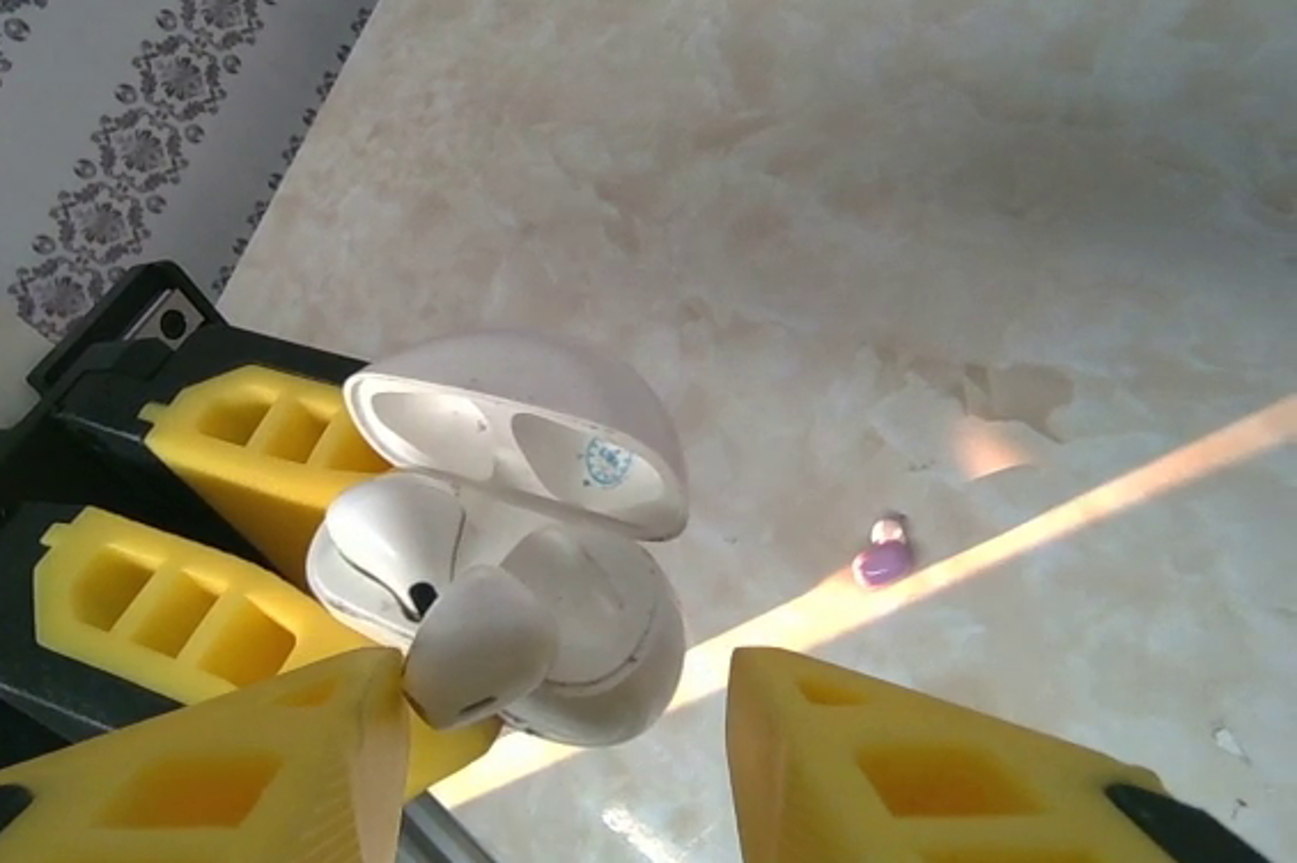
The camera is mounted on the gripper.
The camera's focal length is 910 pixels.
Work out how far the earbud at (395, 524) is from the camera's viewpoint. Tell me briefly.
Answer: In camera coordinates, the earbud at (395, 524) has a depth of 10.7 cm.
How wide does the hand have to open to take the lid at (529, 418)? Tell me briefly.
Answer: Width-wise, the lid at (529, 418) comes in at 2.2 cm.
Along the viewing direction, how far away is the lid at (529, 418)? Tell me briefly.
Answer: From the lens, the lid at (529, 418) is about 10.3 cm away.
